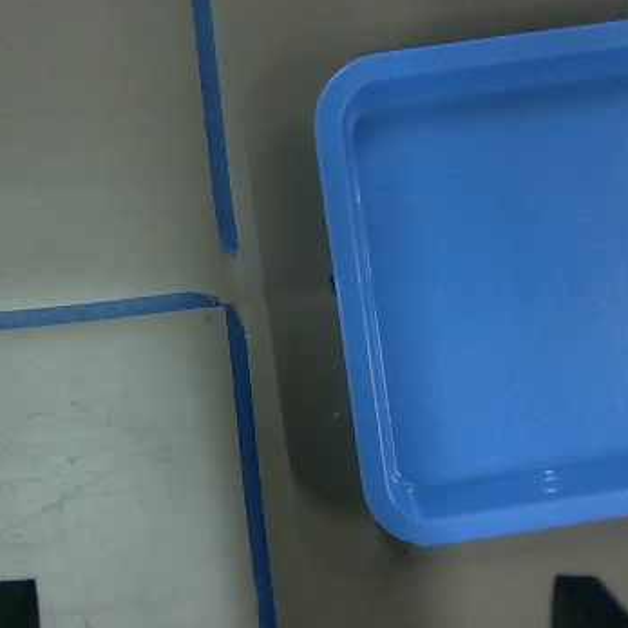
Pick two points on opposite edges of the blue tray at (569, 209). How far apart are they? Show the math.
Physical span ≈ 26.5 cm
Edges: (557, 31), (621, 514)
Apparent span = √((621 − 557)² + (514 − 31)²) = 487 px
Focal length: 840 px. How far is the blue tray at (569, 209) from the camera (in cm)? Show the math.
Depth = focal length × physical span / apparent span = 840 × 26.5 / 487 = 45.7 cm
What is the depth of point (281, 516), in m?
0.490
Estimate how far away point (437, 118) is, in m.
0.473
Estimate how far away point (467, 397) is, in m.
0.487
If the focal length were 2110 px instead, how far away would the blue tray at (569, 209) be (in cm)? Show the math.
Depth = focal length × physical span / apparent span = 2110 × 26.5 / 487 = 114.8 cm
